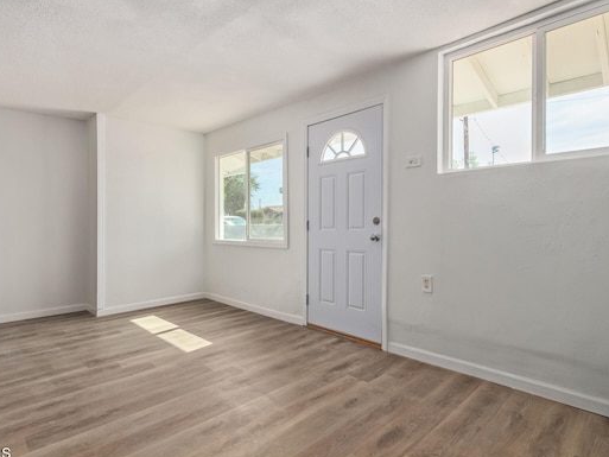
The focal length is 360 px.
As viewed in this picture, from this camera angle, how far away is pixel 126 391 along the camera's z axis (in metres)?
2.47

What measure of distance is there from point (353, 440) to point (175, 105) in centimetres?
385

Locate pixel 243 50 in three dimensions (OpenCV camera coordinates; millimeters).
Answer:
(-488, -1437, 2875)

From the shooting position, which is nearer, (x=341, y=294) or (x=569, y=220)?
(x=569, y=220)

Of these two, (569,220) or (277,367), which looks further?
(277,367)

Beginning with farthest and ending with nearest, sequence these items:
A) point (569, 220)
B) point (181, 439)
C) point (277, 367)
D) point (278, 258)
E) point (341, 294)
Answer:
1. point (278, 258)
2. point (341, 294)
3. point (277, 367)
4. point (569, 220)
5. point (181, 439)

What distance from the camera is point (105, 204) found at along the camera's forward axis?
4.60 meters

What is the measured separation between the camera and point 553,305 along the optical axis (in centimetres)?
233

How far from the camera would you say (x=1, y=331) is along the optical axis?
12.8 feet

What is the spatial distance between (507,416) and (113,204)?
4.70 metres

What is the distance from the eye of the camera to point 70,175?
475cm

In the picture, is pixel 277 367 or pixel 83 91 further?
pixel 83 91

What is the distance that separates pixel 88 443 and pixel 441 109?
10.5ft

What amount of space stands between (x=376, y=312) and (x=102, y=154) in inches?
152

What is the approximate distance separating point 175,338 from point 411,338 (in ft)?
7.43

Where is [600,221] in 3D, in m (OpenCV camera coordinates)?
(1.79, -0.04, 2.16)

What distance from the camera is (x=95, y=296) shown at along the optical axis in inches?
180

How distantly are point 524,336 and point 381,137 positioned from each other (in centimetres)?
195

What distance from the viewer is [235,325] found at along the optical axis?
4037mm

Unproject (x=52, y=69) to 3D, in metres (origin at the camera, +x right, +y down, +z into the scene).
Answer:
(-2.24, -1.41, 3.19)

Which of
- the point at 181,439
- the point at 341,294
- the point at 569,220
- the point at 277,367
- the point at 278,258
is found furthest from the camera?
the point at 278,258

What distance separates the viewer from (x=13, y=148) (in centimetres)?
434

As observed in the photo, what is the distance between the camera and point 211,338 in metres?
3.58
